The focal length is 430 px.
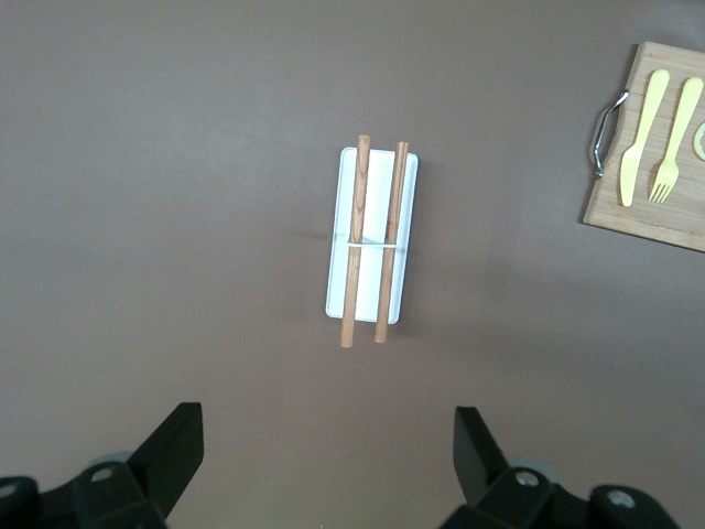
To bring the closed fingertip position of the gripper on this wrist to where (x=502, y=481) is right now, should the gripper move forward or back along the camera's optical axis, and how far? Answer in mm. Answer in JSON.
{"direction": "back", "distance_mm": 53}

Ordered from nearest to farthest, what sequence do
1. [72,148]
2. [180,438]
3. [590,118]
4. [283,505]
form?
[180,438]
[590,118]
[72,148]
[283,505]

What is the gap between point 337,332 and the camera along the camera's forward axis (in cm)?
63.1

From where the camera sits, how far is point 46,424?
67.4 centimetres

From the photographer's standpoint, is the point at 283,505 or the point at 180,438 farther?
the point at 283,505

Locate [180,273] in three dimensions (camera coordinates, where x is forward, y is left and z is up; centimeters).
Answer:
(63.0, 26.0, -0.7)

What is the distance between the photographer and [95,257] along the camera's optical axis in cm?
63.3

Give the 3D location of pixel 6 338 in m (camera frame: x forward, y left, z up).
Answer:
(0.657, 0.543, -0.108)

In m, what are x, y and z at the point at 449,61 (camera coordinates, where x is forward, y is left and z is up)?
(0.570, -0.126, 0.279)

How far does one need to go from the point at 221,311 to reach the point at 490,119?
0.469m

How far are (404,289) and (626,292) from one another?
1.025 ft

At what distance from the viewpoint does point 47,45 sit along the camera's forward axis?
59.3 cm

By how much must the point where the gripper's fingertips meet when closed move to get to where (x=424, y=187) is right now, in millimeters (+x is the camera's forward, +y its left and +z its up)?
(431, -106, 176)

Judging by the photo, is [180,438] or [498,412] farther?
[498,412]

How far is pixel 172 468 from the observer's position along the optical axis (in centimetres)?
12.8

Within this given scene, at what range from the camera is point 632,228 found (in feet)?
1.884

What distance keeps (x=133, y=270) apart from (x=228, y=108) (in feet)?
0.905

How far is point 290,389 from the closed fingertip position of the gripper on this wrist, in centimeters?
50.5

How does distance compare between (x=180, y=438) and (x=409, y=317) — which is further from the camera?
(x=409, y=317)

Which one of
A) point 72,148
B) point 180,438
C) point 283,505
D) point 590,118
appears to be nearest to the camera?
point 180,438

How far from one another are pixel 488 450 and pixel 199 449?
10.0cm

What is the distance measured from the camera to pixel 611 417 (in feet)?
2.049

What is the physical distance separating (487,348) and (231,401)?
39.3cm

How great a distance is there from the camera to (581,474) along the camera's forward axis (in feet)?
2.096

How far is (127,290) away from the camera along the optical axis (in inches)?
25.09

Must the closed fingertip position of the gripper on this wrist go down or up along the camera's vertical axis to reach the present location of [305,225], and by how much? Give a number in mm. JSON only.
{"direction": "up", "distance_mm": 125}

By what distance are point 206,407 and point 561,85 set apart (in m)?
0.689
